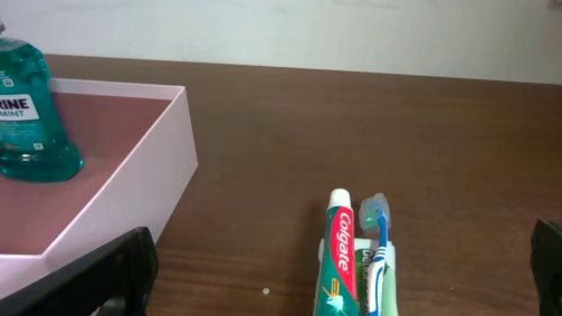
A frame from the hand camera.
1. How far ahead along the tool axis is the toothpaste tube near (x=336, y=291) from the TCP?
8.0 cm
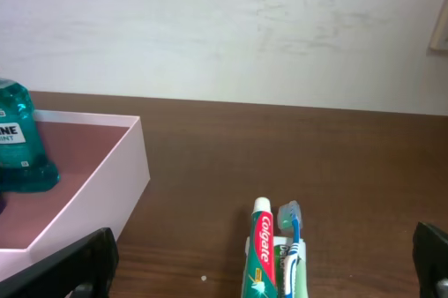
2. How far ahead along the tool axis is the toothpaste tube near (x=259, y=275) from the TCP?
8.3 cm
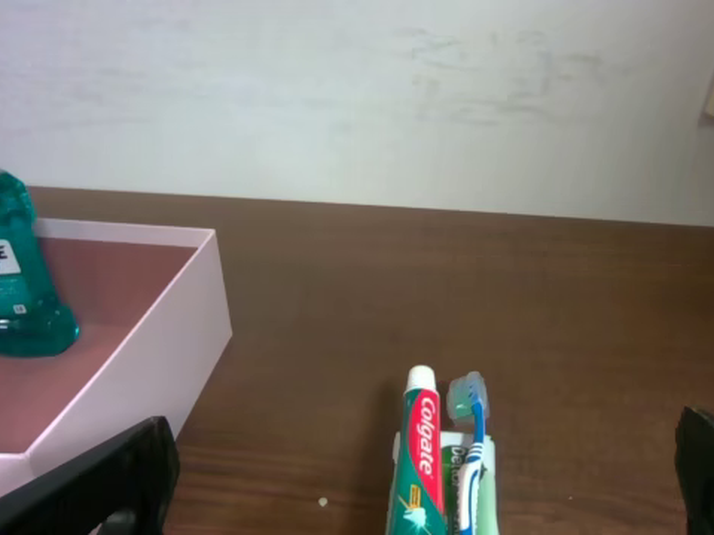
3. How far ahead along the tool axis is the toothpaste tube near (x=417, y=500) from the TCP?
8.2 cm
